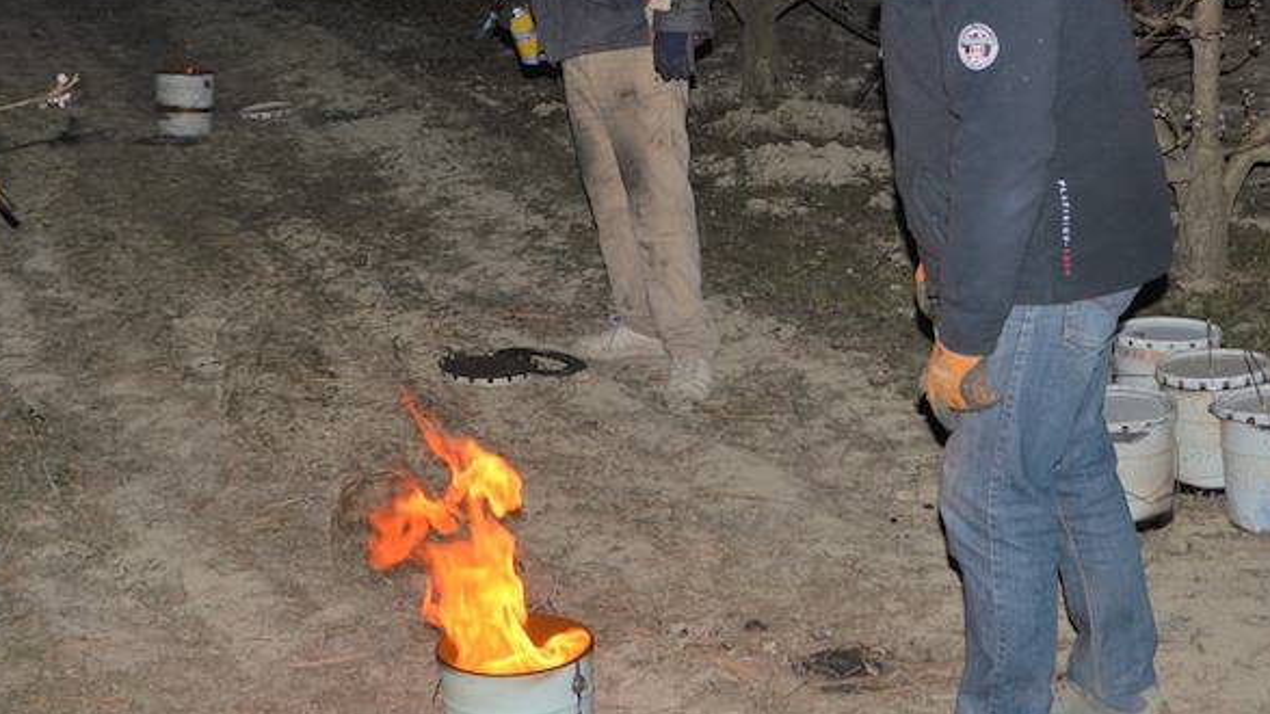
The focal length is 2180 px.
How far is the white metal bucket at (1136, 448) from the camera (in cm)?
582.4
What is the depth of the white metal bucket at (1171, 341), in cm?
653.9
